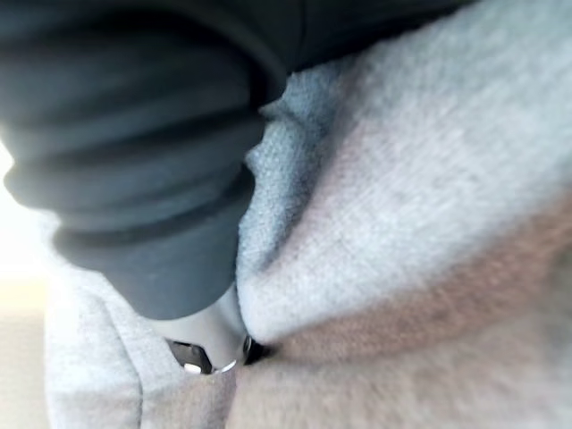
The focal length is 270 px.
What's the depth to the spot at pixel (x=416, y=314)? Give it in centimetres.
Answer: It's roughly 5.7 centimetres from the lens.
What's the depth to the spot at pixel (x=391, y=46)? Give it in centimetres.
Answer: It's roughly 5.5 centimetres from the lens.
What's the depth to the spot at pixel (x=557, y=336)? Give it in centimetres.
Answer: It's roughly 3.8 centimetres from the lens.
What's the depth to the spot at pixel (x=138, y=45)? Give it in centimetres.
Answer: It's roughly 3.9 centimetres from the lens.
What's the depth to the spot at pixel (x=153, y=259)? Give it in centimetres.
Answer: It's roughly 5.8 centimetres from the lens.
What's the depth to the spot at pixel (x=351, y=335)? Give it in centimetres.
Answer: It's roughly 6.6 centimetres from the lens.
